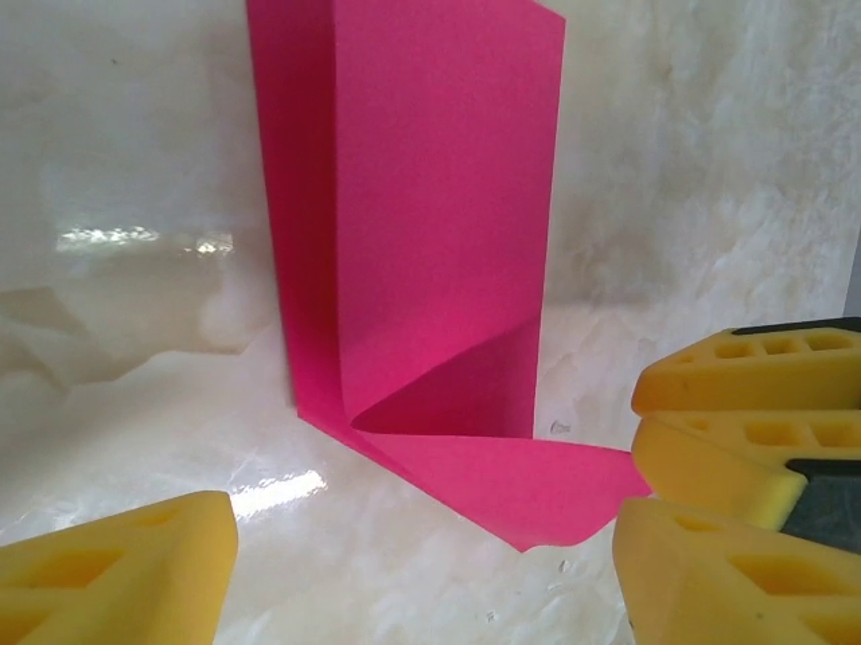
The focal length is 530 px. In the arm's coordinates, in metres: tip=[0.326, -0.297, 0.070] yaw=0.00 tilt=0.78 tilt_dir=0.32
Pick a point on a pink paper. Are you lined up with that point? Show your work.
Pink paper: at (408, 110)
Spot straight below the gripper: (278, 426)
Offset right in the image ≈ 0.037 m
Offset up in the image ≈ 0.077 m
Image right, in the arm's axes = (cos(yaw), sin(yaw)) = (cos(0.00), sin(0.00)) = (1.000, 0.000)
Image up, in the arm's axes = (-sin(yaw), cos(yaw)) = (0.000, 1.000)
Move = offset right * image right + offset up * image up = 0.037 * (1.000, 0.000) + 0.077 * (0.000, 1.000) = (0.037, 0.077) m
Target = tip + move = (0.326, -0.297) + (0.037, 0.077) = (0.363, -0.220) m
Distance to move = sqrt(0.037^2 + 0.077^2) = 0.085 m
Lined up (within 0.02 m)? 0.085 >= 0.02, so no
